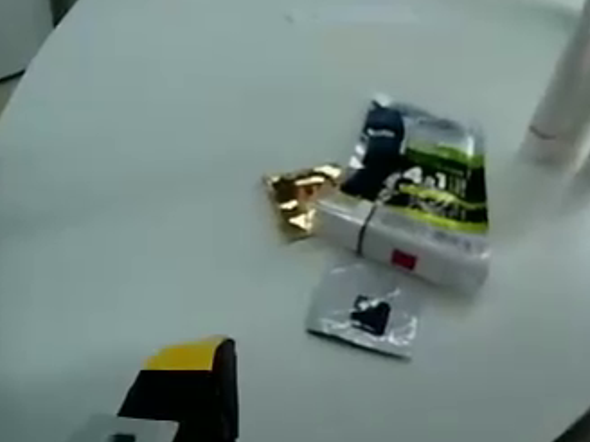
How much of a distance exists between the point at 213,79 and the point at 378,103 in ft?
0.620

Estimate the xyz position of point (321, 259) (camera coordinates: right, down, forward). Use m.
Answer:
(0.017, 0.025, 0.253)

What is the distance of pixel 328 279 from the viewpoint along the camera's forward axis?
0.789 ft

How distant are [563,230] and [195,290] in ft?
0.939

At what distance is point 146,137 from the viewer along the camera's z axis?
0.339m

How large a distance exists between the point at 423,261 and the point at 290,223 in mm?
97

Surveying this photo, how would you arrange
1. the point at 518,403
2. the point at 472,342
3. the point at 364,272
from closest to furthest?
the point at 518,403 → the point at 472,342 → the point at 364,272

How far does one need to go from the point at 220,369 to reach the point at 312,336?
0.127 m

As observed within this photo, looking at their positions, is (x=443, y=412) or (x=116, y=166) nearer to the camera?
(x=443, y=412)

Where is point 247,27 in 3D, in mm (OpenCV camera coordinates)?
(-87, -268, 503)

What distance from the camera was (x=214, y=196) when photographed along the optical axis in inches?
11.42

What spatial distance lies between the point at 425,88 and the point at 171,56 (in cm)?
32.5

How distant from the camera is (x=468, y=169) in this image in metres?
0.302

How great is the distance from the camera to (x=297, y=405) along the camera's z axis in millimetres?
191

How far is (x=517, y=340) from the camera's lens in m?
0.203

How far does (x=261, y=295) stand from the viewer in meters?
0.236

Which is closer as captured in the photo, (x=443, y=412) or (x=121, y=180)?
(x=443, y=412)

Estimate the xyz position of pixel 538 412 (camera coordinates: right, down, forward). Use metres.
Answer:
(0.129, 0.119, 0.170)

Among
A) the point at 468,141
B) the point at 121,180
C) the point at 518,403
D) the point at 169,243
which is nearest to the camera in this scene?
the point at 518,403

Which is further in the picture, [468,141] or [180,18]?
[180,18]

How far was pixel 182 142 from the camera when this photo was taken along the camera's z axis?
0.333 m

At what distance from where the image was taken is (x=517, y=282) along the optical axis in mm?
230
